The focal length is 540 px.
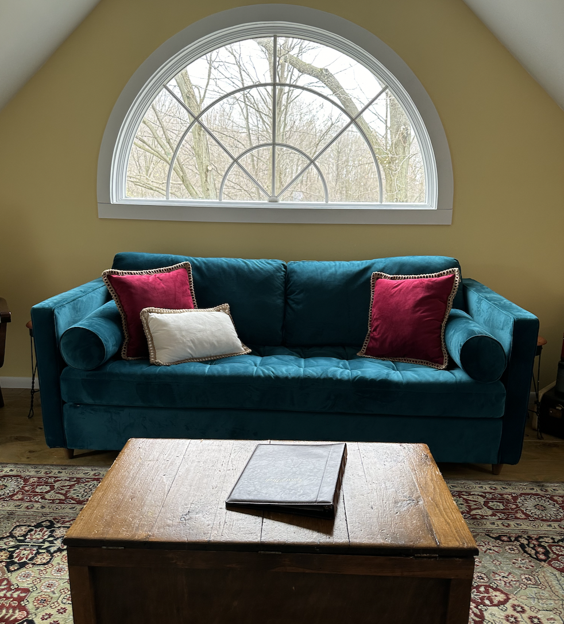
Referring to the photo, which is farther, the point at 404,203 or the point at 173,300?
the point at 404,203

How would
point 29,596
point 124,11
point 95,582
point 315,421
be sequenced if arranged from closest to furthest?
point 95,582 < point 29,596 < point 315,421 < point 124,11

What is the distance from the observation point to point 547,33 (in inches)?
110

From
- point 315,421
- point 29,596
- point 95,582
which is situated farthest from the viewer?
point 315,421

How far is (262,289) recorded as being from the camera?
319 centimetres

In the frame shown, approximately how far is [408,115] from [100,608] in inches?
125

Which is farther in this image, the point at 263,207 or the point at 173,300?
the point at 263,207

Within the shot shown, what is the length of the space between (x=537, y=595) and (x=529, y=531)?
386mm

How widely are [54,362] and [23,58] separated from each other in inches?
72.6

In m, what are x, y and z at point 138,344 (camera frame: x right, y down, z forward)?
(-0.74, 0.17, 2.79)

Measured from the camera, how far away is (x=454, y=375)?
8.44 ft

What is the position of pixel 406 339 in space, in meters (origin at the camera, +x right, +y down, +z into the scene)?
(0.65, 0.15, 2.84)

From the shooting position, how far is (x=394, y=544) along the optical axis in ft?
4.31

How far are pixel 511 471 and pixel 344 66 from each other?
2.58 meters

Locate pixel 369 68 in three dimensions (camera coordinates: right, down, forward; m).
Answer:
(0.55, -1.53, 3.42)

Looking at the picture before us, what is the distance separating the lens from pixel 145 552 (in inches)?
52.2

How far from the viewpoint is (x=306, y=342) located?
3.19 metres

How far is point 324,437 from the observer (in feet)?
8.50

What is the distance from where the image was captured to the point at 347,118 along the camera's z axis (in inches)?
138

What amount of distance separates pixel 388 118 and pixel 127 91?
1.67 metres

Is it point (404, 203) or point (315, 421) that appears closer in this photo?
point (315, 421)

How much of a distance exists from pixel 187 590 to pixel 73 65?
3205mm

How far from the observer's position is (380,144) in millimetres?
3533
